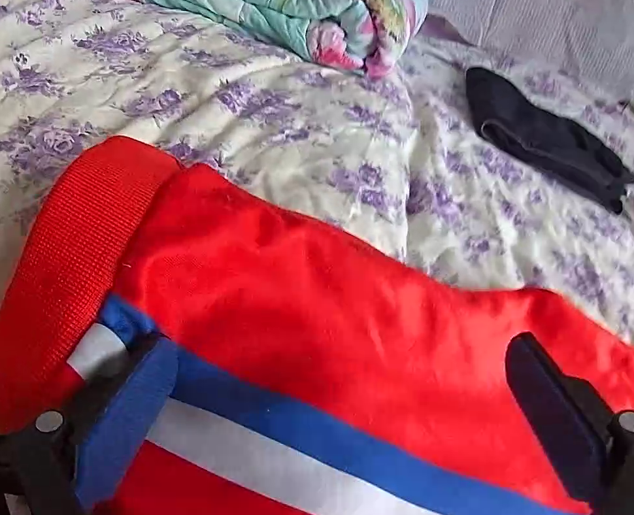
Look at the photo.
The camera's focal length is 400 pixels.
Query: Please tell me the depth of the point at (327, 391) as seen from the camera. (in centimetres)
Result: around 12.6 cm
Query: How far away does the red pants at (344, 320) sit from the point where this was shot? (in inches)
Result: around 5.7 in
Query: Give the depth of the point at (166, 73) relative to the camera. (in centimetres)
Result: around 27.5 cm
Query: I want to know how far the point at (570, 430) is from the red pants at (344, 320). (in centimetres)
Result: around 8.9 cm
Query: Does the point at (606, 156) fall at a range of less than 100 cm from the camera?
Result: yes
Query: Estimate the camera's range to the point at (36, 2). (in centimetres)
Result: around 28.3 cm
